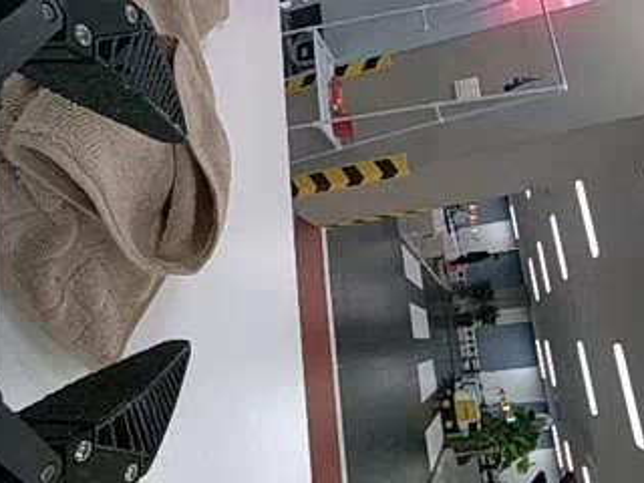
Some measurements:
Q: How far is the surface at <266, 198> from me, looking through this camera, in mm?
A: 587 millimeters
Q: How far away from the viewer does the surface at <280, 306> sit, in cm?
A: 57.1 centimeters
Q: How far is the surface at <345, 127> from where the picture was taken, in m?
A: 2.240 meters
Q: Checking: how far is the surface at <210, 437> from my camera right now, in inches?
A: 15.7 inches
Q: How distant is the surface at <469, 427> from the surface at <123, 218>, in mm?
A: 9173 millimeters
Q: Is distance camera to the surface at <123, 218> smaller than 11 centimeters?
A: no
